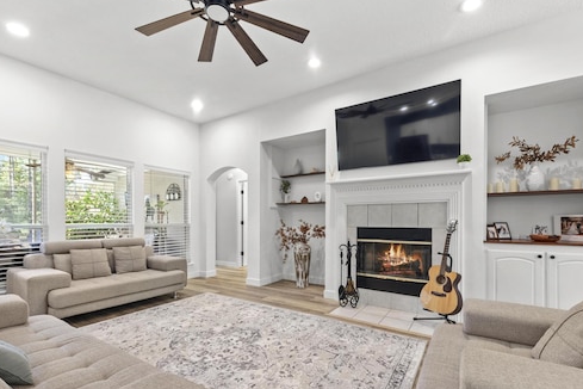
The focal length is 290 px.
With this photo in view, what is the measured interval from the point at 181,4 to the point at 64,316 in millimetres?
3322

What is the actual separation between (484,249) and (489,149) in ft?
4.16

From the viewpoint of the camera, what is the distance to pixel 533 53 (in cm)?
301

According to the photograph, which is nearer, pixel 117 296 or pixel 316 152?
pixel 117 296

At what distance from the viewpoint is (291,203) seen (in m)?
5.01

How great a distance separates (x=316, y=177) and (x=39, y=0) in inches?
151

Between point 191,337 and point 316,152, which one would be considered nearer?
point 191,337

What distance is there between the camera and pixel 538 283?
2.79 m

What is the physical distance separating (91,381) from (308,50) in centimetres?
348

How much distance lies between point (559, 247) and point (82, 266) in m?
5.28

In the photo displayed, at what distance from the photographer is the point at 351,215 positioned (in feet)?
13.1

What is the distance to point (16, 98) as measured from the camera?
3.67 m

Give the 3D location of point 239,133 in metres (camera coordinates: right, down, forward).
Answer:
(-0.94, -1.07, 5.34)

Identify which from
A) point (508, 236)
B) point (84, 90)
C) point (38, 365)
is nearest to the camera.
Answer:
point (38, 365)

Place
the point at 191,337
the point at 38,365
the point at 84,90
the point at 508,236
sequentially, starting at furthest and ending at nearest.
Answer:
the point at 84,90 → the point at 508,236 → the point at 191,337 → the point at 38,365

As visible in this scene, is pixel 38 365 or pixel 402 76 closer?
pixel 38 365

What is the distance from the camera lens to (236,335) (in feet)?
8.81

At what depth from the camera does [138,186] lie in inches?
191

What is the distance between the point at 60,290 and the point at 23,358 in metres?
2.20

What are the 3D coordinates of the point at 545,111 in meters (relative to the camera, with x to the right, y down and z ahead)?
(2.83, -0.90, 3.34)

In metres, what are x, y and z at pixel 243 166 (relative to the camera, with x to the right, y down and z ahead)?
(-0.84, -0.47, 5.22)

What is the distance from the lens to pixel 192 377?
6.47ft

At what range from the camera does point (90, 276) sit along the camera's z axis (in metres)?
3.64
